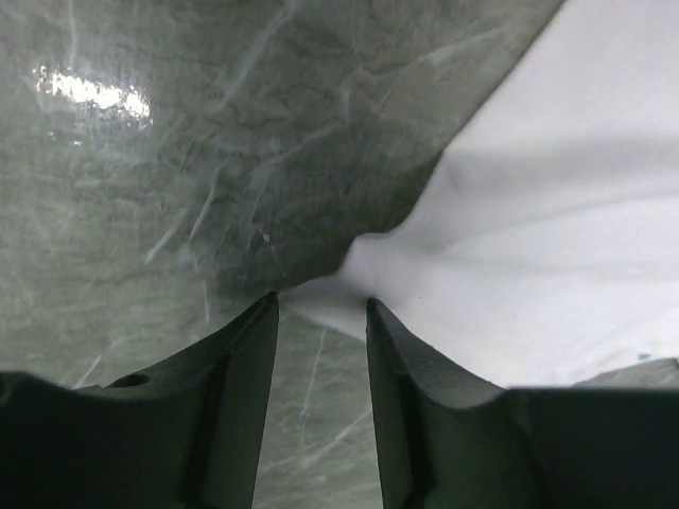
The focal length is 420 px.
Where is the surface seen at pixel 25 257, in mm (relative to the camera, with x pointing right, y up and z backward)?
(-94, 0, -124)

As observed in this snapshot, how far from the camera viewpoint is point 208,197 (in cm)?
12.6

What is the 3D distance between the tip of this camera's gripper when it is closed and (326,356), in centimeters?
4.2

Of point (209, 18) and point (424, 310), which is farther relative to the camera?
point (424, 310)

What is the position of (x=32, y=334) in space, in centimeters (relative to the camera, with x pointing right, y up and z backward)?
(-10.5, -2.7, -14.2)

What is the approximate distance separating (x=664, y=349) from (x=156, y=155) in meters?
0.284

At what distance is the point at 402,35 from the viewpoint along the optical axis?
0.111 meters

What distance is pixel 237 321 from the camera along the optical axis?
116mm

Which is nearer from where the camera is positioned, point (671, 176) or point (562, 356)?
point (671, 176)

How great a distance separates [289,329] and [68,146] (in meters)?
0.097

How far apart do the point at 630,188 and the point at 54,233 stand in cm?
20.5

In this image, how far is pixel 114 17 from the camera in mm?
95

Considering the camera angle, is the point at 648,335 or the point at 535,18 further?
the point at 648,335

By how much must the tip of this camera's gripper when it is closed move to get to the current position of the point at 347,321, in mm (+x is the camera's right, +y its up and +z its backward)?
(10, -9, -23)

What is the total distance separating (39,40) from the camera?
3.71 inches

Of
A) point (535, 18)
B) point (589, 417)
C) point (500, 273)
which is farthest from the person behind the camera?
point (500, 273)

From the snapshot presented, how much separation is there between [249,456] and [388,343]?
0.154 ft

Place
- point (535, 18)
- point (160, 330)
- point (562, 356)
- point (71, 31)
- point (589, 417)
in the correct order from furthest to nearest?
point (562, 356) > point (160, 330) > point (535, 18) > point (71, 31) > point (589, 417)

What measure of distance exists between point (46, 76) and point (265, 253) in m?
0.076

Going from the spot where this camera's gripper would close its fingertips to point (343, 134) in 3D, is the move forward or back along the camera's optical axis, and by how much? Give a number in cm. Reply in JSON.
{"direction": "back", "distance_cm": 2.6}

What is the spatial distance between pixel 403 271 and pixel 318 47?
87 millimetres

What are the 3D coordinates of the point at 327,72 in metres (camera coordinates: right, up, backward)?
(-0.003, 0.050, -0.112)

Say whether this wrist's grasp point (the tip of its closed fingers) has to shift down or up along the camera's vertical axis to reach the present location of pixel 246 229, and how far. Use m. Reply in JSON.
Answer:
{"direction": "up", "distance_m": 0.027}

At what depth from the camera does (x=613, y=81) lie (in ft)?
0.435

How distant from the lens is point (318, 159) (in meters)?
0.127

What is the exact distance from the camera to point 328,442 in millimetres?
226

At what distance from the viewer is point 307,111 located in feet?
0.385
